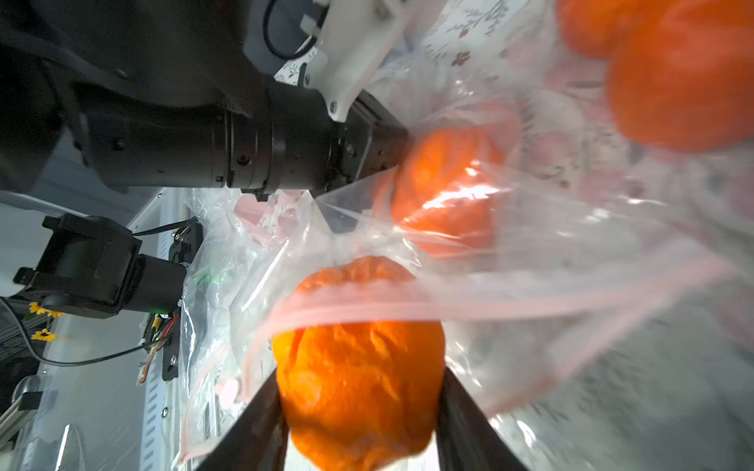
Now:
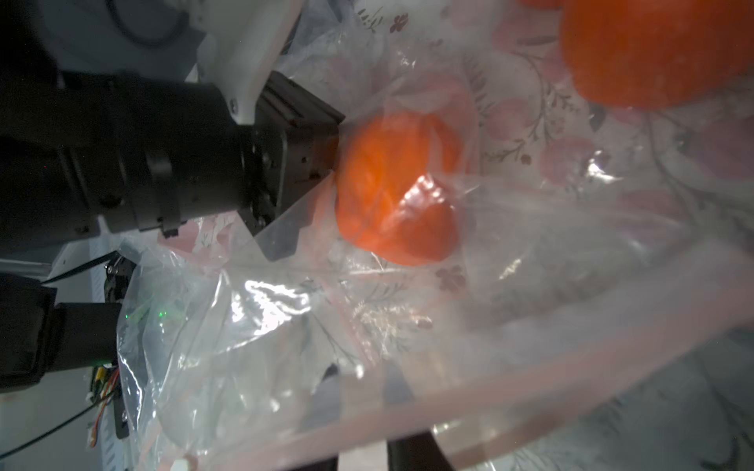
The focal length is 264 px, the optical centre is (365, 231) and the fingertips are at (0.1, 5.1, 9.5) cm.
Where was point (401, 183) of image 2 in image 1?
[453, 178]
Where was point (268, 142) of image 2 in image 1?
[353, 136]
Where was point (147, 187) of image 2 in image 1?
[266, 156]
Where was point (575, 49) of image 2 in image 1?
[617, 93]
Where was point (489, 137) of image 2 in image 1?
[532, 161]
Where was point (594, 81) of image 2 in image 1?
[631, 121]
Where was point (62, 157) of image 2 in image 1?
[226, 124]
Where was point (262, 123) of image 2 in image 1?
[352, 122]
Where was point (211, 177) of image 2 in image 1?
[305, 158]
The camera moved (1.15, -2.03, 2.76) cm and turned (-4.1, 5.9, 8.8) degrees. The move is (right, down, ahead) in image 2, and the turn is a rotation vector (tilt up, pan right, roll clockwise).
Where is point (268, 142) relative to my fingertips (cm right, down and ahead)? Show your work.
In image 1: (353, 136)
Lens distortion: small
Without the rotation = (353, 136) rotated by (4.1, -5.9, -8.8) degrees = (308, 118)
Disparity in x = 308 - 268 = 40 px
Pixels from centre = 308 - 365 = -57 px
Depth = (focal length × move right - pixels from centre × move ahead) / disparity = (264 × 1.15 - (-57) × 2.76) / 40 = (303.6 - (-157.32)) / 40 = 460.92 / 40 = 11.5 cm
Right of the camera ≈ -4.2 cm
Down from the camera ≈ -3.6 cm
Offset = (right, down, depth) - fingertips = (-4.2, -3.6, 11.5) - (0.1, 5.1, 9.5) = (-4.3, -8.7, 2.0) cm
If I closed now, would that point be between the fingertips? no
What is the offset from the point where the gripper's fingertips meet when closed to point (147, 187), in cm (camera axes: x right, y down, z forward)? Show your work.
In image 1: (266, 156)
Lens distortion: small
Without the rotation = (266, 156) rotated by (4.1, -5.9, -8.8) degrees = (218, 150)
Disparity in x = 218 - 147 = 71 px
Pixels from centre = 218 - 365 = -147 px
Depth = (focal length × move right - pixels from centre × move ahead) / disparity = (264 × 1.15 - (-147) × 2.76) / 71 = (303.6 - (-405.72)) / 71 = 709.32 / 71 = 10.0 cm
Right of the camera ≈ -8.3 cm
Down from the camera ≈ -1.5 cm
Offset = (right, down, depth) - fingertips = (-8.3, -1.5, 10.0) - (0.1, 5.1, 9.5) = (-8.4, -6.6, 0.5) cm
If I closed now, would that point be between the fingertips? no
